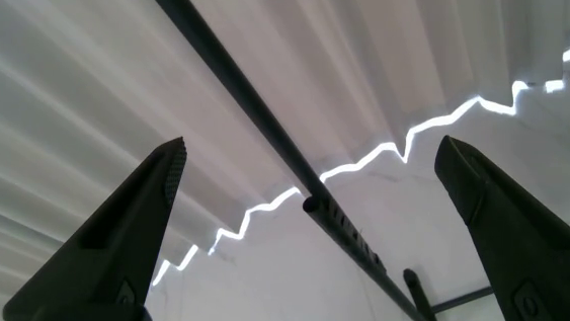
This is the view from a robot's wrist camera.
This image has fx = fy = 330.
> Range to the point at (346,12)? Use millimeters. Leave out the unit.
956
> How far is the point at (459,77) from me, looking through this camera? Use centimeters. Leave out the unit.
116.8
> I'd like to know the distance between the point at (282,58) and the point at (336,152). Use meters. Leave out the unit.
0.468
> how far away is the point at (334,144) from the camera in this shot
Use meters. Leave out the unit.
1.299
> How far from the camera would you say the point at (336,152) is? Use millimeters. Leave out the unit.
1329
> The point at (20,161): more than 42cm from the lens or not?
Yep.
